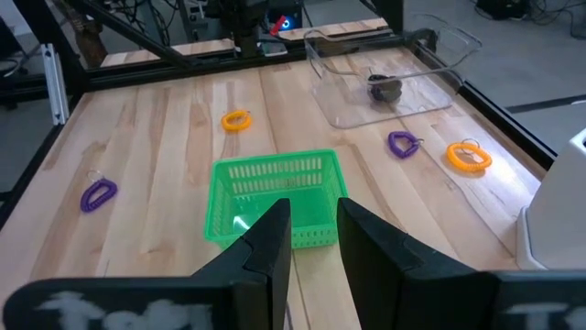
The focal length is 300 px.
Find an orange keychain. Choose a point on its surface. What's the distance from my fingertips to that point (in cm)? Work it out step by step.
Where the fingertips would meet: pixel (320, 213), depth ≈ 10.9 cm
Orange keychain: pixel (469, 168), depth ≈ 40.6 cm
Forward = object depth − fingertip depth = 40.6 − 10.9 = 29.7 cm
Right of the fingertips ≈ 23.3 cm
Down from the fingertips ≈ -1.1 cm
Total distance = √(forward² + right² + down²) = √(29.7² + 23.3² + (-1.1)²) = 37.8 cm
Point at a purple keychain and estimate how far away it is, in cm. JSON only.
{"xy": [88, 205], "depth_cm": 39.9}
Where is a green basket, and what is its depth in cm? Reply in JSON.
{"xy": [299, 177], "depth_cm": 39.1}
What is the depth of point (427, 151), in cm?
44.2
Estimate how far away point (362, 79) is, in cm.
43.9
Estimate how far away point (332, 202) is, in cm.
36.2
